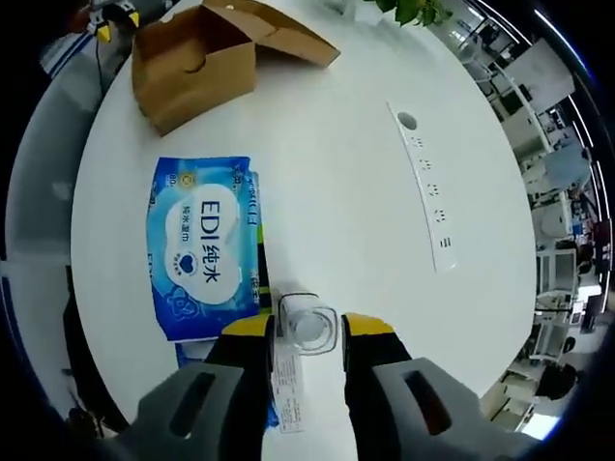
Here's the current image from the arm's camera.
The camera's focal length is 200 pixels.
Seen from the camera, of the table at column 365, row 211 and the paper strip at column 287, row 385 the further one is the table.
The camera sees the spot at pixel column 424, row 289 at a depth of 24.3 centimetres.
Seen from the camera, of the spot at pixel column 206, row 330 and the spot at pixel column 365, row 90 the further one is the spot at pixel column 365, row 90.
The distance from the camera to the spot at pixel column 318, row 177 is 23.8 centimetres.
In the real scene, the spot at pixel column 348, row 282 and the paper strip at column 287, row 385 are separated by 13.1 centimetres, point to point.
